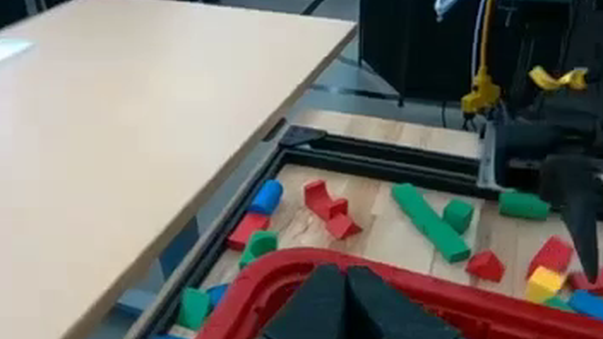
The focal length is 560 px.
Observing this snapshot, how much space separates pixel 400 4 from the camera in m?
2.58

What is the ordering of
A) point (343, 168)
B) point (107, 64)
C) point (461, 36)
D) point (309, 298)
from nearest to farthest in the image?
point (309, 298) → point (343, 168) → point (107, 64) → point (461, 36)

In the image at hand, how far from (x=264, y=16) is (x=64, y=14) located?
47.7 cm

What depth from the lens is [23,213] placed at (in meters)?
0.67

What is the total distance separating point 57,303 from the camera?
21.66 inches

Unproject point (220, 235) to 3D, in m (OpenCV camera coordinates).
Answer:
(-0.103, 0.083, 0.692)

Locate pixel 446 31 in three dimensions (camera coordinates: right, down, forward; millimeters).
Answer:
(639, -609, 2497)

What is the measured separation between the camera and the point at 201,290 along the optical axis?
2.036 ft

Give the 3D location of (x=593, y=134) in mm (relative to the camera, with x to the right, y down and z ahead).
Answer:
(192, -23, 368)

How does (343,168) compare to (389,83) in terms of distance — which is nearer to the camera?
(343,168)

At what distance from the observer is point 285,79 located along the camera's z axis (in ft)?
3.28

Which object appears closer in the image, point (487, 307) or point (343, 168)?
point (487, 307)

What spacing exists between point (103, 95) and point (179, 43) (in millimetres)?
252

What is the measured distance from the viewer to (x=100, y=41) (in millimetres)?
1154

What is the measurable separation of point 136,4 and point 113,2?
6.4 cm

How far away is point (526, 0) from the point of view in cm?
112.6

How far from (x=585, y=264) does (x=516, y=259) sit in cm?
32.3

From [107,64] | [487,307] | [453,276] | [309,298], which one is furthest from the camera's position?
[107,64]

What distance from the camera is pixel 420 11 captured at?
2.46m

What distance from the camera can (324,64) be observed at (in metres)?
1.08

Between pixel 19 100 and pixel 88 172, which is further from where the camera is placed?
pixel 19 100

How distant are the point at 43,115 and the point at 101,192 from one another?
26.3cm

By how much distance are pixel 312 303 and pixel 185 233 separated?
641 mm
